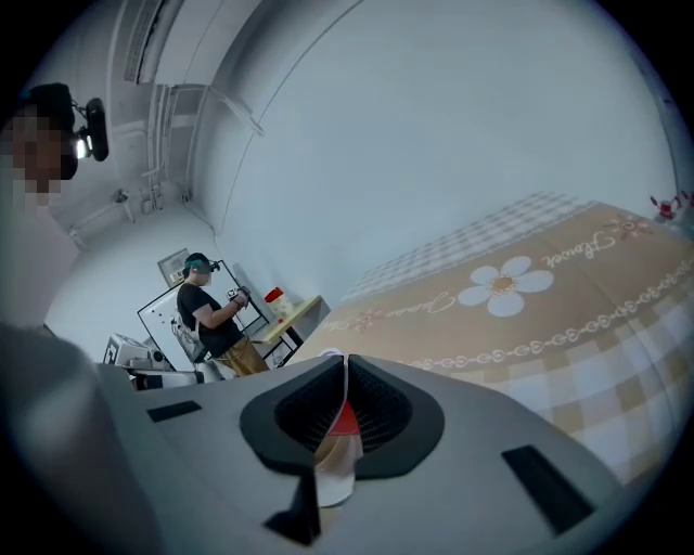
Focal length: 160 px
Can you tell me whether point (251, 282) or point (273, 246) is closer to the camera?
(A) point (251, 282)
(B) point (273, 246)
(B)
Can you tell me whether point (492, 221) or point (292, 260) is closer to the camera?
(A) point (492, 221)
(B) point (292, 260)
(A)
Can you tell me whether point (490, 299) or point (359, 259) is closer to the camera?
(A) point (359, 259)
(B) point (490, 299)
(B)
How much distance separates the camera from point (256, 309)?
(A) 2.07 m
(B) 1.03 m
(A)
